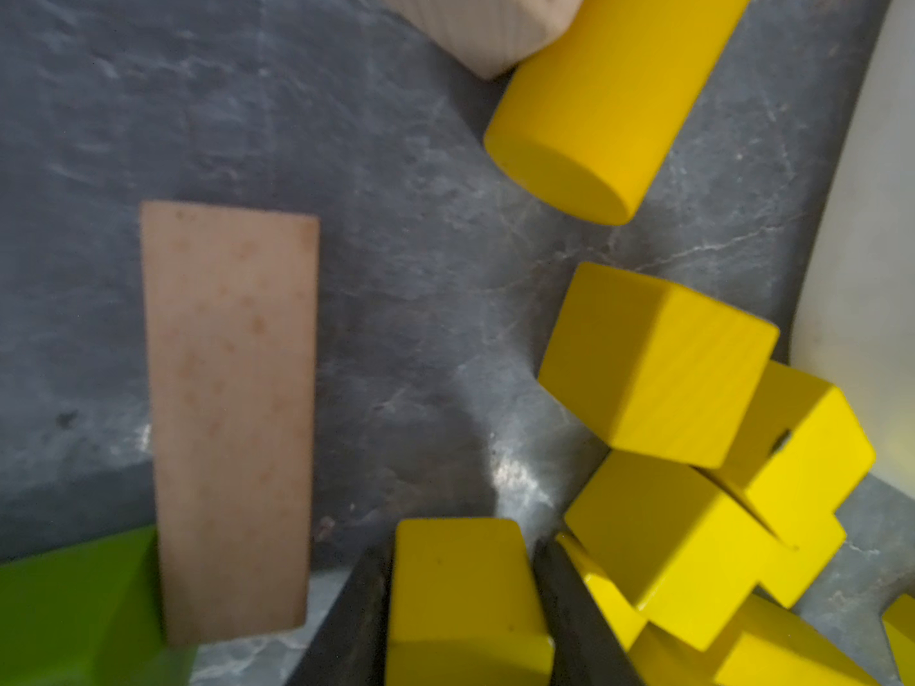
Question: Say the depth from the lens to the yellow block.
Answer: 2.9 inches.

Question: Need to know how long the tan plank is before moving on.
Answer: 2.9 inches.

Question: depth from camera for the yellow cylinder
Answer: 2.5 inches.

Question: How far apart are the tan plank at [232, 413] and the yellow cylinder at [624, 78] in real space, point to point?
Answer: 3.1 inches.

